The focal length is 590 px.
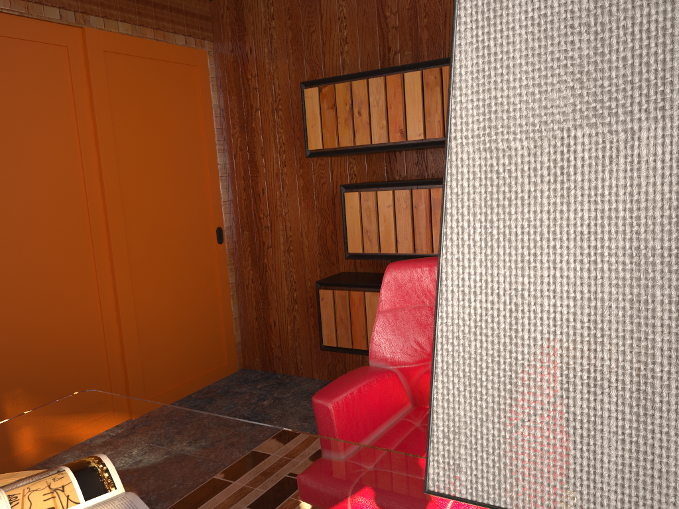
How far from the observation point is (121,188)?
313 centimetres

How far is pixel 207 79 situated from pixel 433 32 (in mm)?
1471

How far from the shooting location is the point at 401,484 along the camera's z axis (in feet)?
3.91

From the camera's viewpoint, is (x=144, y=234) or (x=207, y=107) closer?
(x=144, y=234)

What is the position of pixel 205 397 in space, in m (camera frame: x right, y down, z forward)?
(-0.79, 0.85, 3.49)

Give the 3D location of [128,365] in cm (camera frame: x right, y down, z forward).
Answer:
(-114, 60, 317)

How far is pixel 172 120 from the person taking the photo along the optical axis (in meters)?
3.43

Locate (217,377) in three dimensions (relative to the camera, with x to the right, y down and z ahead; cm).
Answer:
(-78, 79, 377)

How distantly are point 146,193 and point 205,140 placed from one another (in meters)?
0.58

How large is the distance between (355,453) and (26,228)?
2.11 metres

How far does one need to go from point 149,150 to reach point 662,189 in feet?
10.9

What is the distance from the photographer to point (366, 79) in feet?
9.33

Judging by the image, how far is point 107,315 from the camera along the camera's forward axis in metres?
3.09

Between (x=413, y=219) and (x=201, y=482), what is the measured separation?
1.85 metres

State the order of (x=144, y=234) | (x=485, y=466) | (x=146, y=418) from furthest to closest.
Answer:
(x=144, y=234) → (x=146, y=418) → (x=485, y=466)

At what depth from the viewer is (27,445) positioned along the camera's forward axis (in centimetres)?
150

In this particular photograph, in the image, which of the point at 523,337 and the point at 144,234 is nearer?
the point at 523,337

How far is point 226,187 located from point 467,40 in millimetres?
3624

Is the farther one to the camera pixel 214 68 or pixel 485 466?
pixel 214 68

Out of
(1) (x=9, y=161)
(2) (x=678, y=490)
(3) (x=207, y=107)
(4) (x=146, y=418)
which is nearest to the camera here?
(2) (x=678, y=490)

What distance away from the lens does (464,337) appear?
0.30m

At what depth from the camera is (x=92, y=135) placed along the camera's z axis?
3.00 meters

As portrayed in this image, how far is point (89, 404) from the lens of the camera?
1753mm
